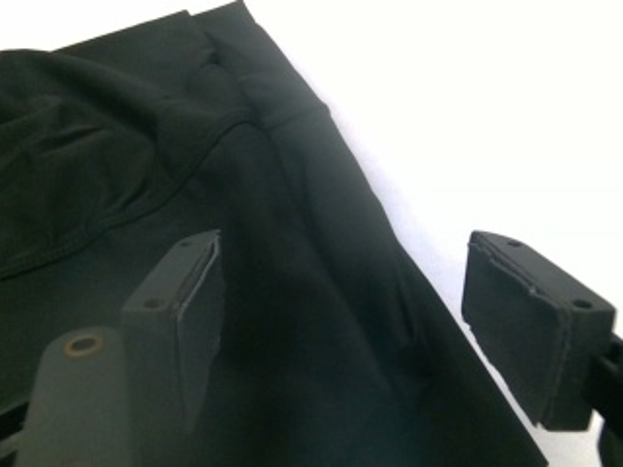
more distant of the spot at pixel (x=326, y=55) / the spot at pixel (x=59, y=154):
the spot at pixel (x=326, y=55)
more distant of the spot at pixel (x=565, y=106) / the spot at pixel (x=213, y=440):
the spot at pixel (x=565, y=106)
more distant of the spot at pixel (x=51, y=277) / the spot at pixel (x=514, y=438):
the spot at pixel (x=51, y=277)
